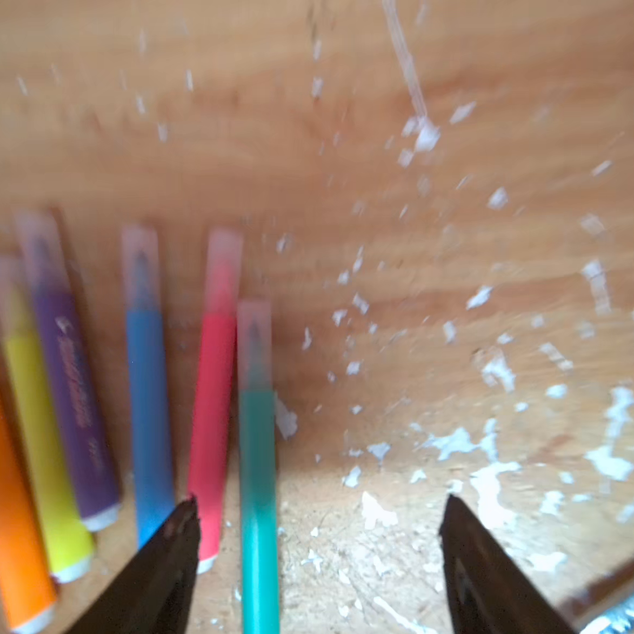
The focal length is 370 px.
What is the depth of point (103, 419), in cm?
16.6
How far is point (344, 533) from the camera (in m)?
0.157
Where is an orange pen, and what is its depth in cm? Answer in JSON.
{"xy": [3, 498], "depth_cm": 15.2}
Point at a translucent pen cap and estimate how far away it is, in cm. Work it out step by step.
Position in the image: (255, 309)
Edge pixels: (253, 300), (254, 389)
Size in the image = sqrt((254 - 253)^2 + (389 - 300)^2) = 89 px
Physical size ≈ 3.8 cm
Depth = focal length * physical size / size in the image = 370 * 3.8 / 89 = 15.8 cm
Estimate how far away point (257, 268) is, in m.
0.171
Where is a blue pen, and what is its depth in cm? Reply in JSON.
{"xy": [144, 320], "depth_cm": 16.0}
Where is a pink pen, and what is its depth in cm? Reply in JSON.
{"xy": [208, 447], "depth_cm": 15.3}
